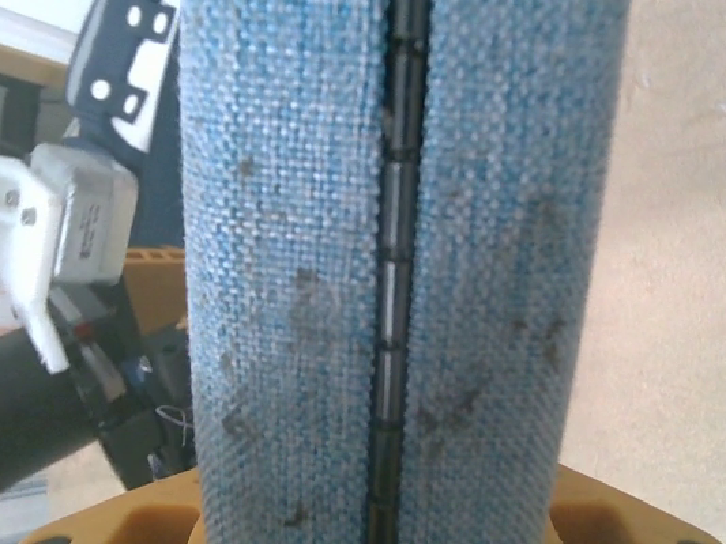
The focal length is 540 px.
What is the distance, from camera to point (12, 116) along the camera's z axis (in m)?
2.543

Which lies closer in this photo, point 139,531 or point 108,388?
point 139,531

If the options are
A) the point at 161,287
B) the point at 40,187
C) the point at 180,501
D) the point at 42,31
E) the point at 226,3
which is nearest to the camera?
the point at 226,3

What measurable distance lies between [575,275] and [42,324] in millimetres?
198

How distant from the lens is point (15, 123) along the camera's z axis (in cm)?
254.0

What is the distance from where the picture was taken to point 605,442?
0.219 metres

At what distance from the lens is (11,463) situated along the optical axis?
0.194 meters

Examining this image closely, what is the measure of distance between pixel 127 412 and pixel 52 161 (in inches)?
3.70

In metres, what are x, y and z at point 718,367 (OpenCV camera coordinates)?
(0.130, 0.035, 0.192)

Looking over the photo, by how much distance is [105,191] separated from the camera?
18.8cm

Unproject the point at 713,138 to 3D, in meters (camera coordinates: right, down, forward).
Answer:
(0.131, -0.050, 0.199)

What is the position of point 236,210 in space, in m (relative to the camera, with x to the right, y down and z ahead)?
(-0.011, -0.006, 0.049)

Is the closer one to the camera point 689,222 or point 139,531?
point 139,531

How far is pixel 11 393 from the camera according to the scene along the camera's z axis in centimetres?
19.5

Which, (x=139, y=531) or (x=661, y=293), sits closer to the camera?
(x=139, y=531)

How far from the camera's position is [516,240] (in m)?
0.047

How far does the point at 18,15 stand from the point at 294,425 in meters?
0.823

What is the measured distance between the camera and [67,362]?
201mm

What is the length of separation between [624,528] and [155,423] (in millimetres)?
181

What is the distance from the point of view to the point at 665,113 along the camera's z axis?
0.212m

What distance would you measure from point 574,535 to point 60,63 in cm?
89.0

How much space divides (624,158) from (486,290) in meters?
0.205

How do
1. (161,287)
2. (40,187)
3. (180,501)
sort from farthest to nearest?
(161,287)
(40,187)
(180,501)
